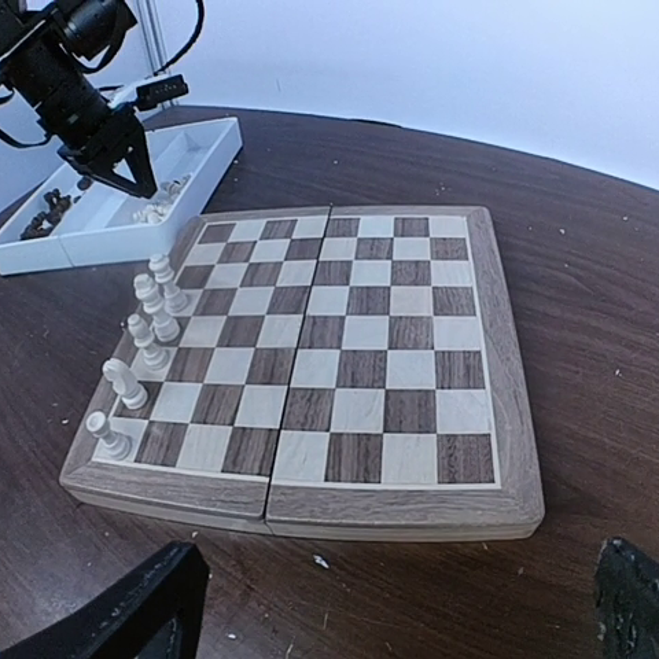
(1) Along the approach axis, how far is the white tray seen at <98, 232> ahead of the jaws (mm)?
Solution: ~330 mm
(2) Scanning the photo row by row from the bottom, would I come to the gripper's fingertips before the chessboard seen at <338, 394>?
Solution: Yes
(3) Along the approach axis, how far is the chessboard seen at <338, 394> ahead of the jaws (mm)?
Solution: ~170 mm
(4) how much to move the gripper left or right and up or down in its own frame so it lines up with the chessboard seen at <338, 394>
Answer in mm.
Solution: Left 33 mm; down 60 mm
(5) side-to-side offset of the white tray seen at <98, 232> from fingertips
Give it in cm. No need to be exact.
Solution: Left 29 cm
